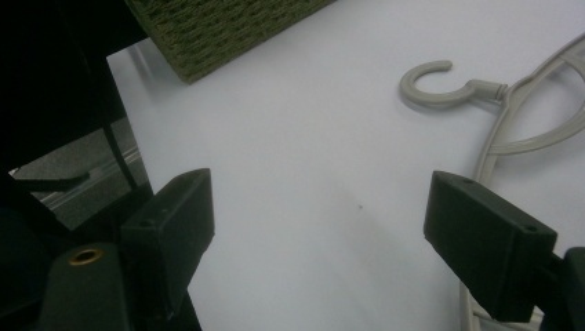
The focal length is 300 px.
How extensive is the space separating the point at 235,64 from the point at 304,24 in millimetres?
104

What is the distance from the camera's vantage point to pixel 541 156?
19.9 cm

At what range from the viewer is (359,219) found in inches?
8.06

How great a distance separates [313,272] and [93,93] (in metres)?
1.280

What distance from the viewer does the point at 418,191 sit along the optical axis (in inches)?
8.15

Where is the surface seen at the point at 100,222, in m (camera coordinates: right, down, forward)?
(-0.228, 0.068, 0.354)

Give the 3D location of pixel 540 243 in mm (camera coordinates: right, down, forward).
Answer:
(54, 17, 65)

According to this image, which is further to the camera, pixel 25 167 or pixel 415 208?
pixel 25 167

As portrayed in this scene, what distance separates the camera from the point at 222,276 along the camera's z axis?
0.672 ft

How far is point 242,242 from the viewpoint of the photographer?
8.54 inches

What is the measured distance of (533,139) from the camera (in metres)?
0.187

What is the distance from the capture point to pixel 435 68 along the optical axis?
10.71 inches

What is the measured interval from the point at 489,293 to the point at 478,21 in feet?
1.064

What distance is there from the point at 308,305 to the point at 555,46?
29.6 cm

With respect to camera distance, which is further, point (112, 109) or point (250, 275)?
point (112, 109)

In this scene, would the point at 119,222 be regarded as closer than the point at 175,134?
No

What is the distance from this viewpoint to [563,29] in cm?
26.6

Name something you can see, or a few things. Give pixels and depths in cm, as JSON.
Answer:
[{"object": "open hook", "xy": [432, 86], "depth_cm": 26.3}]
